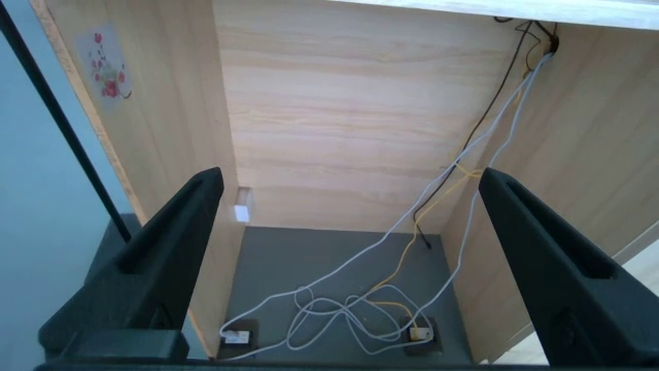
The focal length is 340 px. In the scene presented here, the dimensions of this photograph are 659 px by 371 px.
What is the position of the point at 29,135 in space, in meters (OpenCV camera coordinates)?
(-1.154, -0.265, 1.364)

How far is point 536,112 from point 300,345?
2.940ft

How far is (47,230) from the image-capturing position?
1.200 m

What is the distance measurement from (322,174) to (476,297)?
59.8 centimetres

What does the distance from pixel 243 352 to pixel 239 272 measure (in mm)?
249

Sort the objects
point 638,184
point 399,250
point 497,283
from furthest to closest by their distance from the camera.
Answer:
point 399,250 → point 497,283 → point 638,184

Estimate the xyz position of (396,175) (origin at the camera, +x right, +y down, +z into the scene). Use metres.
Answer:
(0.222, -0.082, 1.112)

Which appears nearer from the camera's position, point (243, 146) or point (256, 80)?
point (256, 80)

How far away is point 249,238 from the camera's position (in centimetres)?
125.1

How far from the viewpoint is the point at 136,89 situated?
1.280 feet

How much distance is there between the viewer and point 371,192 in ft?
3.817

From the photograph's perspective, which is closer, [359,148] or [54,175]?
[359,148]

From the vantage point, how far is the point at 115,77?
1.132 ft

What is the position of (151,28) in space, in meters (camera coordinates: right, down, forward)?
(-0.218, -0.217, 0.431)

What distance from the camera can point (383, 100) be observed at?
0.910 meters

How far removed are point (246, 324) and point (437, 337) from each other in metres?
0.596

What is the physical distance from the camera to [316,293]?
115.4 centimetres

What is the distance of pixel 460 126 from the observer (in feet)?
3.202

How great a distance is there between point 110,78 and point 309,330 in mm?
920

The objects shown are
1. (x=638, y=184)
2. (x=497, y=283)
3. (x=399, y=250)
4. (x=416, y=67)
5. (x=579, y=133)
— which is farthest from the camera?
(x=399, y=250)

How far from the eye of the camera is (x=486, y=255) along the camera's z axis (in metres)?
1.021

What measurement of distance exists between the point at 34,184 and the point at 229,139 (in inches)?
35.46

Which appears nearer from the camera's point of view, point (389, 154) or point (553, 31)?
point (553, 31)
